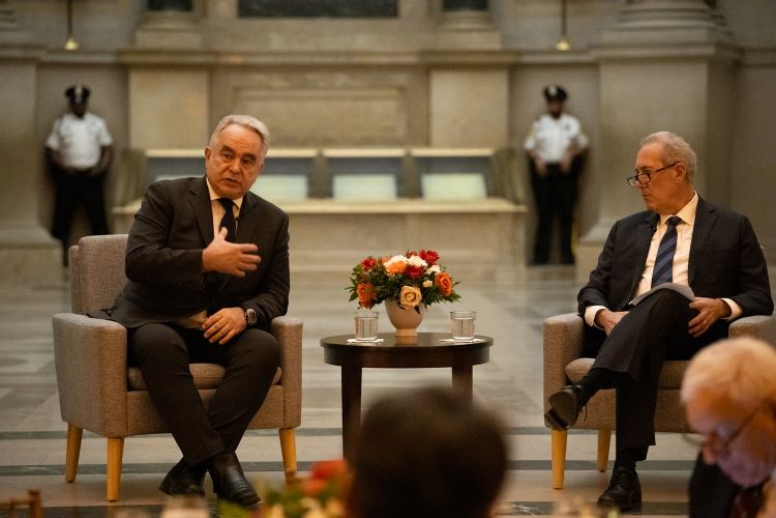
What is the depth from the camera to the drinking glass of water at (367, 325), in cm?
882.0
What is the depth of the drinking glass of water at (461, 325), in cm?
892.4
